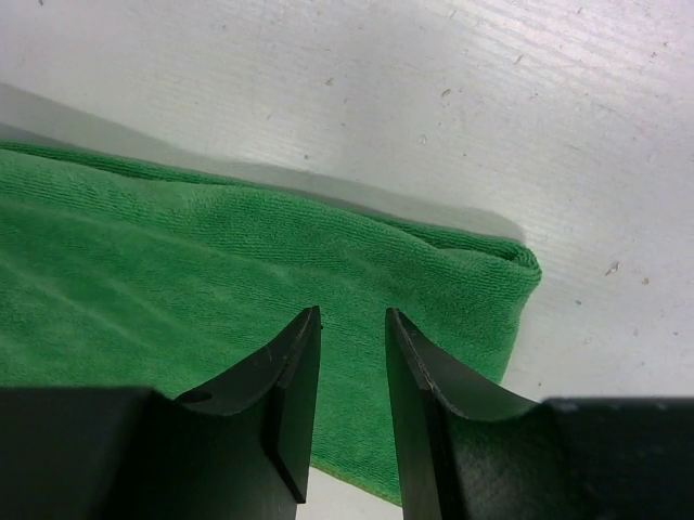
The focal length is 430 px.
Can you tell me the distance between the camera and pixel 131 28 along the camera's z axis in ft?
0.539

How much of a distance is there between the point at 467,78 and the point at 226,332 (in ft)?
0.524

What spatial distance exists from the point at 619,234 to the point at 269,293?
15.3 cm

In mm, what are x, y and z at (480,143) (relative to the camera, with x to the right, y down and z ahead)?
(48, -48, 164)

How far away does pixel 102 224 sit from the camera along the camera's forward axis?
199mm

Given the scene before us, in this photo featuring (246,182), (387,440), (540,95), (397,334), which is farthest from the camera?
(387,440)

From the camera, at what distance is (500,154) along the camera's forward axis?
0.165 m

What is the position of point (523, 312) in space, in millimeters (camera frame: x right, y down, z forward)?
(76, 21, 194)

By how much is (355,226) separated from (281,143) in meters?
0.046

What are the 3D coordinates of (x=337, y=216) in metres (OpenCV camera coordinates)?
(-0.007, -0.021, 0.175)

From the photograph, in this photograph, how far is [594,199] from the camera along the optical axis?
0.167 metres

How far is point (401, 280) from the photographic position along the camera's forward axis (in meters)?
0.184

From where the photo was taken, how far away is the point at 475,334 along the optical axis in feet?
0.618

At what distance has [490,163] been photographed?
166 millimetres

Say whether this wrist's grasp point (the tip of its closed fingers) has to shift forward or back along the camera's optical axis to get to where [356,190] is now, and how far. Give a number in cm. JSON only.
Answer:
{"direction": "forward", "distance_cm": 3.1}

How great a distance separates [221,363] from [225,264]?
0.060m

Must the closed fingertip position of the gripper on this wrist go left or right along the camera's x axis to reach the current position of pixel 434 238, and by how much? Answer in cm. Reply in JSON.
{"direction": "right", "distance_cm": 3.5}

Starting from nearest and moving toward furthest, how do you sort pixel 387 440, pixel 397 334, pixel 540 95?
pixel 397 334 < pixel 540 95 < pixel 387 440

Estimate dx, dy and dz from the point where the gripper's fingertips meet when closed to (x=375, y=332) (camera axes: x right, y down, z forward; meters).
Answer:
(0.011, 0.013, 0.053)

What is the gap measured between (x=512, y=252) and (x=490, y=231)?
0.013 m

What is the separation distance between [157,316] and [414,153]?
154mm

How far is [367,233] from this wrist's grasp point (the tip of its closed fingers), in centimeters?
4.1

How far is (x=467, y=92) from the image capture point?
0.156 m

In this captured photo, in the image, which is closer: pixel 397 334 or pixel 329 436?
pixel 397 334

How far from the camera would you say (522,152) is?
0.163 meters

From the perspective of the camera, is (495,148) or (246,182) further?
(246,182)

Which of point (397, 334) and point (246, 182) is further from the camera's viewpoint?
point (246, 182)
